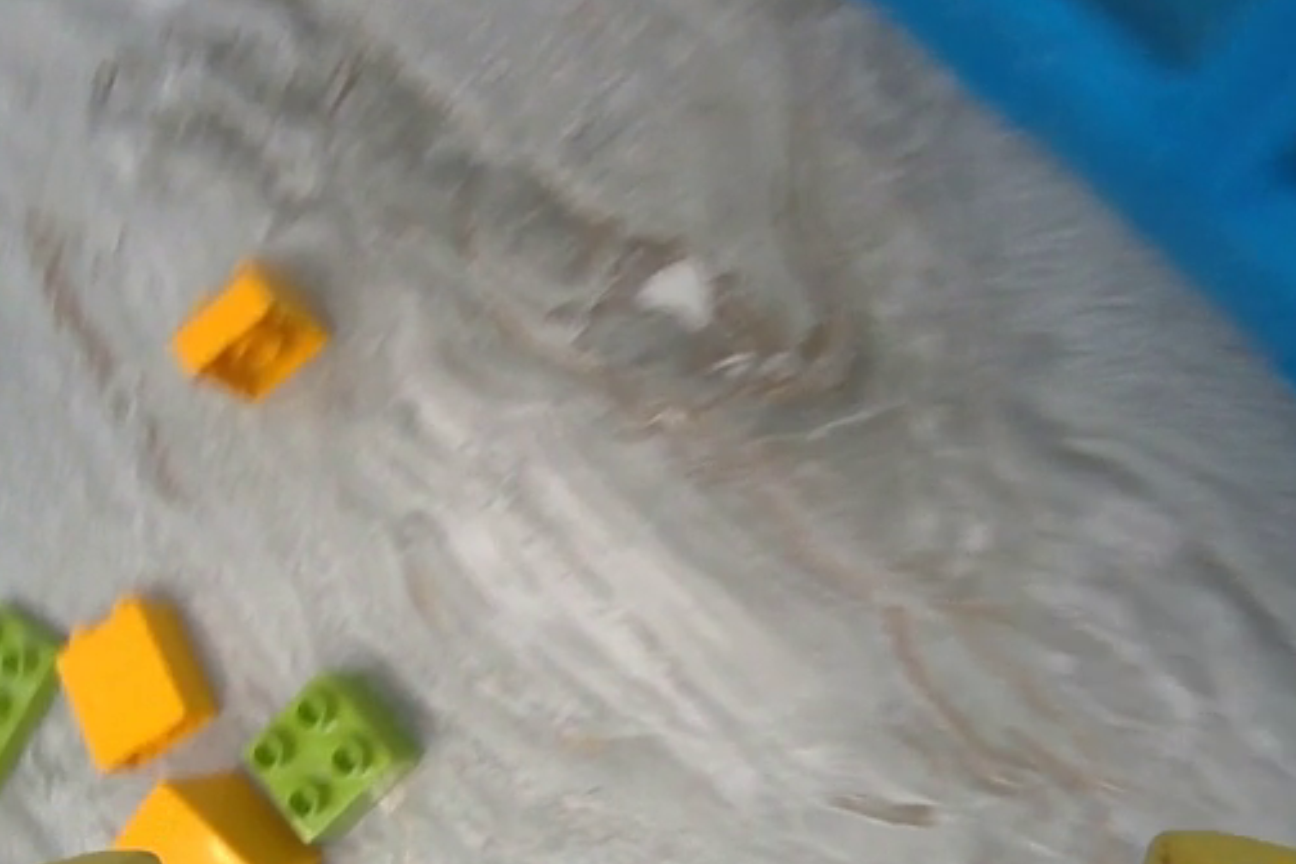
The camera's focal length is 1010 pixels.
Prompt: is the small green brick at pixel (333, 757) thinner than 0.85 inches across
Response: No.

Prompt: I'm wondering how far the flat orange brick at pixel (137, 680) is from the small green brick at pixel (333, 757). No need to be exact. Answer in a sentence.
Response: A straight line from the small green brick at pixel (333, 757) to the flat orange brick at pixel (137, 680) would be 3 inches long.

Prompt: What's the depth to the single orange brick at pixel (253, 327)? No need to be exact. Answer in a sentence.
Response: The estimated depth of the single orange brick at pixel (253, 327) from the camera is 11 inches.

